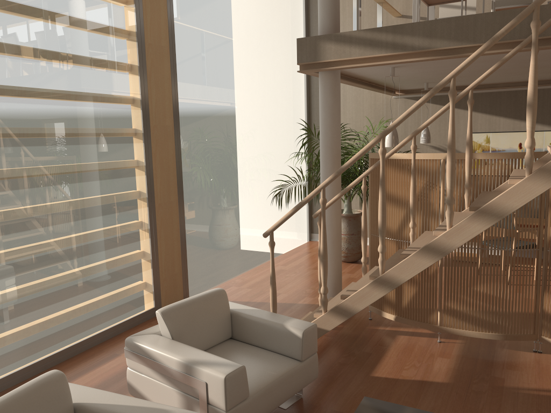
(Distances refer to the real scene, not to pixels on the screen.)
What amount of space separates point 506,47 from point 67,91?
3483 millimetres

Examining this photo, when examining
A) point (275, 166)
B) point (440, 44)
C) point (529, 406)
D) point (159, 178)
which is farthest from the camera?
point (275, 166)

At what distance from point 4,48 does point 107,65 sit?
3.13 feet

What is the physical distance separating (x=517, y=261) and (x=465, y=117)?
3701 mm

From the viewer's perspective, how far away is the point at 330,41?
4220 mm

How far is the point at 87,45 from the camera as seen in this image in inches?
160

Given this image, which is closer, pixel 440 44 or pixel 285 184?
pixel 440 44

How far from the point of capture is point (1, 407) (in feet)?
6.49

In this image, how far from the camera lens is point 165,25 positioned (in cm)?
491

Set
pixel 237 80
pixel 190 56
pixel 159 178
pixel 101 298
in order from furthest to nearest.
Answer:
pixel 237 80, pixel 190 56, pixel 159 178, pixel 101 298

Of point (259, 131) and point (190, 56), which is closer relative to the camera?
point (190, 56)

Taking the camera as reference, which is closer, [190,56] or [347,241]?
[190,56]

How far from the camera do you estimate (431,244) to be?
9.82 ft

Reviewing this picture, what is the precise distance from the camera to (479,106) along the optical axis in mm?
6880

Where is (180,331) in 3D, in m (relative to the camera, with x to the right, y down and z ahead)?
(-0.61, 0.80, 3.06)

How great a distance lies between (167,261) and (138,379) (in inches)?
85.8

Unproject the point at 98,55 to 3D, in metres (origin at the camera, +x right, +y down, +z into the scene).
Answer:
(-1.55, -1.32, 4.17)

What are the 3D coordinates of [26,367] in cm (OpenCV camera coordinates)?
(-193, 124, 370)

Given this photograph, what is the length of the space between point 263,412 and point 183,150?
323cm

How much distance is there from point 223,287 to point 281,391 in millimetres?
3067

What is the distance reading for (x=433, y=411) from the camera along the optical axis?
3.13 m

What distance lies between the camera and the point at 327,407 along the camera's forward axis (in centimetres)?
321

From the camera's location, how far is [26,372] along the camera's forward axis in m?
3.70
